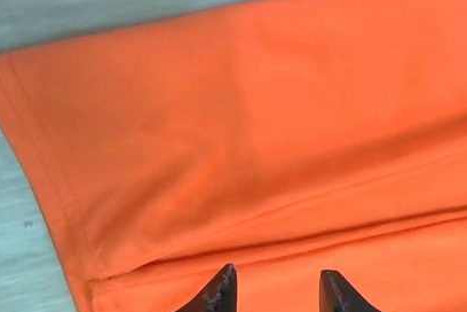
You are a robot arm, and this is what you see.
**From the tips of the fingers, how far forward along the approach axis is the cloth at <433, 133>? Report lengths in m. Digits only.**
0.12

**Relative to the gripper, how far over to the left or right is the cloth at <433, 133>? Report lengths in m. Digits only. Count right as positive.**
0.09

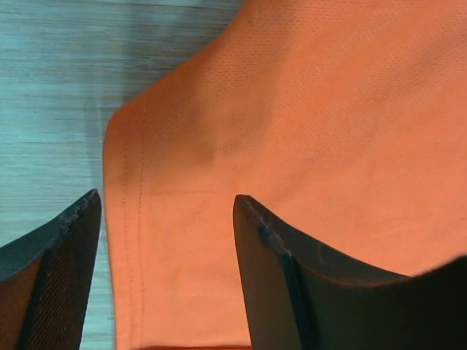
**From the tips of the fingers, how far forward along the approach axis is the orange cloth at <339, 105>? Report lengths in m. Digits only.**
0.04

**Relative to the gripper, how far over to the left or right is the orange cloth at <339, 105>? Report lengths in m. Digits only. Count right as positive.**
0.07

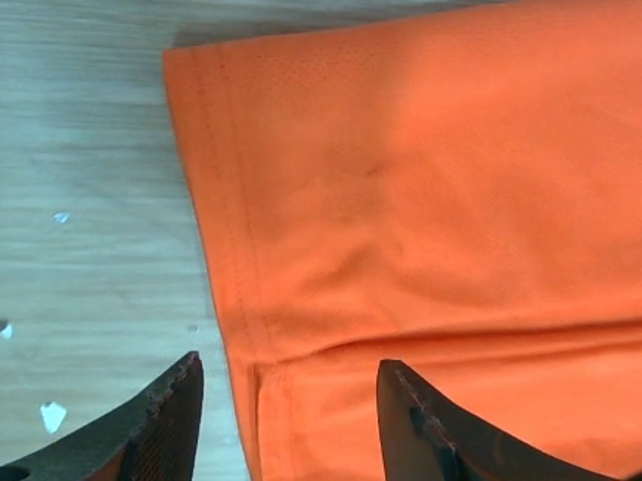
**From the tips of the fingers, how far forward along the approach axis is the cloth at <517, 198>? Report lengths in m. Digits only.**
0.07

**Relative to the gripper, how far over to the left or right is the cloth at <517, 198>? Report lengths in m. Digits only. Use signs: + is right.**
0.07

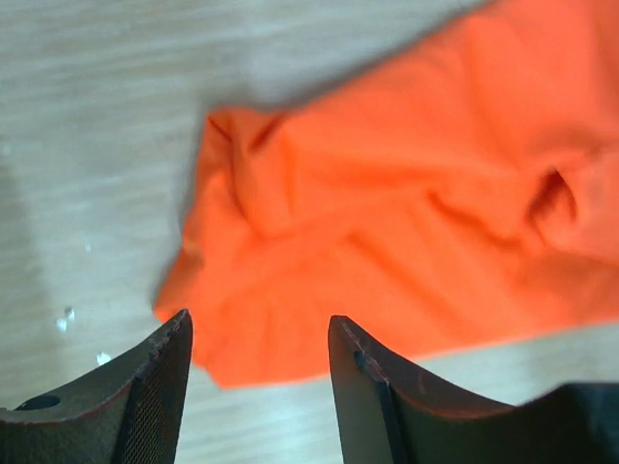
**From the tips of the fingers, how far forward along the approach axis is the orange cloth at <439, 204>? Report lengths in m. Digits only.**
0.14

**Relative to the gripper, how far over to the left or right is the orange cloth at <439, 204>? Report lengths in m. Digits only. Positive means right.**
0.12

